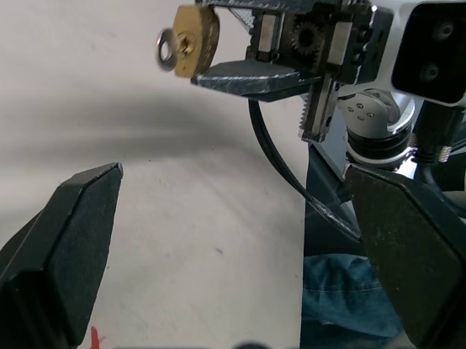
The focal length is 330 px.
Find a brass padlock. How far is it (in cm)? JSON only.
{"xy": [192, 39], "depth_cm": 13.2}
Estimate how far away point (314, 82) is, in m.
0.154
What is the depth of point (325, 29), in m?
0.146
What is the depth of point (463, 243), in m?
0.062
